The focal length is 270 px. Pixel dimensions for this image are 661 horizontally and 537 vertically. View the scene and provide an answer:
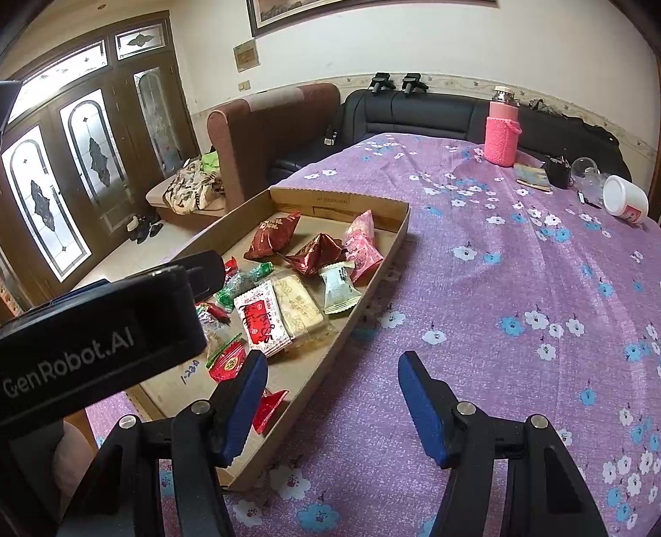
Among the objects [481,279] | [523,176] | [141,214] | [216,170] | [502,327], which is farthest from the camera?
[141,214]

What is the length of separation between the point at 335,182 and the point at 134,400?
1.344 feet

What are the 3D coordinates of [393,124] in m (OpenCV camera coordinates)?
(0.367, -0.860, 1.389)

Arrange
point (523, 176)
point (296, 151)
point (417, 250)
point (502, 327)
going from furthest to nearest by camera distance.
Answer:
point (296, 151)
point (523, 176)
point (417, 250)
point (502, 327)

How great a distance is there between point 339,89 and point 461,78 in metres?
0.887

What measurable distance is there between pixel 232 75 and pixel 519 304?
289.8 cm

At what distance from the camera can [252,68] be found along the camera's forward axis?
1856mm

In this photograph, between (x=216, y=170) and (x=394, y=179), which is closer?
(x=394, y=179)

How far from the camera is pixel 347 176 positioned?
0.449 m

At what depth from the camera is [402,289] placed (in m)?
0.239

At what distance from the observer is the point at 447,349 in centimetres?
18.4

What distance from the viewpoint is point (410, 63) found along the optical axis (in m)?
1.281

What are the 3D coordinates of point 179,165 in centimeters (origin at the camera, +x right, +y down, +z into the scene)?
(-184.1, -128.7, 271.8)

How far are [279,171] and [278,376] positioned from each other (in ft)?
4.510

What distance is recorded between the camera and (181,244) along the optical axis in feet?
6.519

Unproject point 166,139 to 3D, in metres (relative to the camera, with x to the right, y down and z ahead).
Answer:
(-1.918, -1.554, 2.434)

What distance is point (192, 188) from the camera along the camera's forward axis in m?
1.701

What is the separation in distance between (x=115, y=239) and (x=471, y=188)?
3.197 meters

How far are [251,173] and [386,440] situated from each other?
4.743ft

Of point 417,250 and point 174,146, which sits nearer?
point 417,250

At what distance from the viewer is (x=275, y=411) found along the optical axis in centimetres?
15.1

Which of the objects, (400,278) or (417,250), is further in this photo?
(417,250)

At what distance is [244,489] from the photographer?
114 mm
